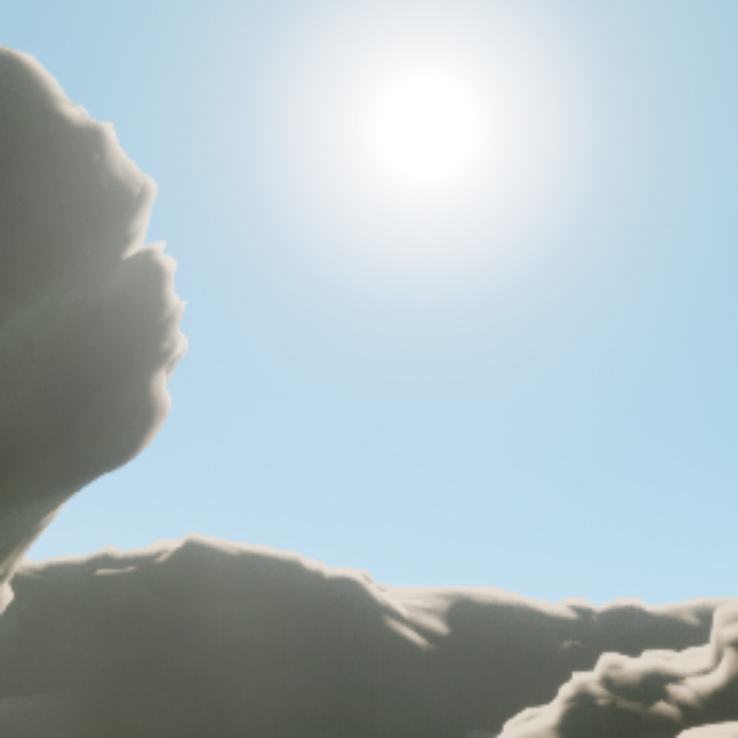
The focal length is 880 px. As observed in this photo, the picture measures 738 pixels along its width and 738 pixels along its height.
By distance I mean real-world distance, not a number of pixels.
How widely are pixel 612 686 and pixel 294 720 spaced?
72.5 feet

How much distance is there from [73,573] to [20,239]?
117ft

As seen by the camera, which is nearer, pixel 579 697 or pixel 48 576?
pixel 579 697

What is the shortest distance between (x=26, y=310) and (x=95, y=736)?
1134 inches

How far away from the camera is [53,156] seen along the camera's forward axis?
2155 centimetres

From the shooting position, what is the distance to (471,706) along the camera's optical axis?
55.0m

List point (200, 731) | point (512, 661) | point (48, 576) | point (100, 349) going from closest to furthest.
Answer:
point (100, 349)
point (200, 731)
point (48, 576)
point (512, 661)

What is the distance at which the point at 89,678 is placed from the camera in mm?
49671

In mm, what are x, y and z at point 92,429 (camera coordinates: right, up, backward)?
(-7193, -1463, -24310)

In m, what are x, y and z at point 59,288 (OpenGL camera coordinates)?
(-8.48, 2.35, -25.19)

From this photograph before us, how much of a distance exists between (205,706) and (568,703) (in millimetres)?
22110

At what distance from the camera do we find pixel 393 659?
54.0 metres

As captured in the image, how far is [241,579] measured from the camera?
169 feet

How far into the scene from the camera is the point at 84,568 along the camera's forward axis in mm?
52473

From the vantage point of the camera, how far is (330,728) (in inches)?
1994

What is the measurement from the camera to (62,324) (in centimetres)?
2607

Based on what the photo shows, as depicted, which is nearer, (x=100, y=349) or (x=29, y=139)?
(x=29, y=139)

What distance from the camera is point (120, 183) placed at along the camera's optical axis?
2436 cm

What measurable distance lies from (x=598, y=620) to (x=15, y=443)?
52.1m

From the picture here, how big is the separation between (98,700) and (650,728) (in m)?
28.4

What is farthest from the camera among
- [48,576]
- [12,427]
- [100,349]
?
[48,576]

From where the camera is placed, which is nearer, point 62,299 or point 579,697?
point 62,299

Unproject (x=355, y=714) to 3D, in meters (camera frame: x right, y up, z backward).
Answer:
(-0.55, -19.60, -53.54)
